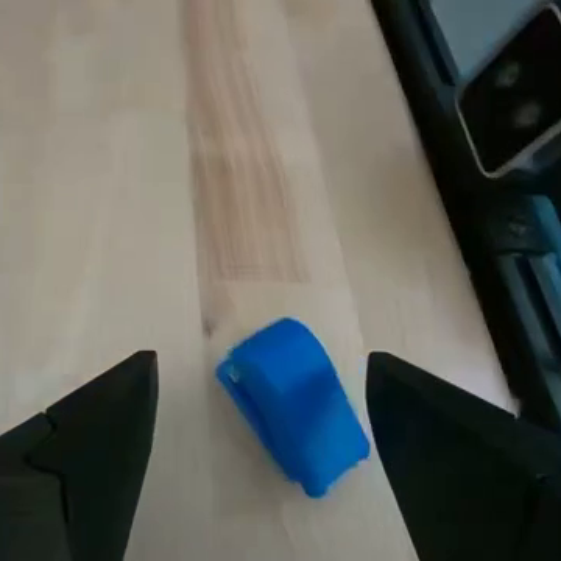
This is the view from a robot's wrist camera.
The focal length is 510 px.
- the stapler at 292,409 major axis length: 4.0 cm.
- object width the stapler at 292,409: 2.5 cm.
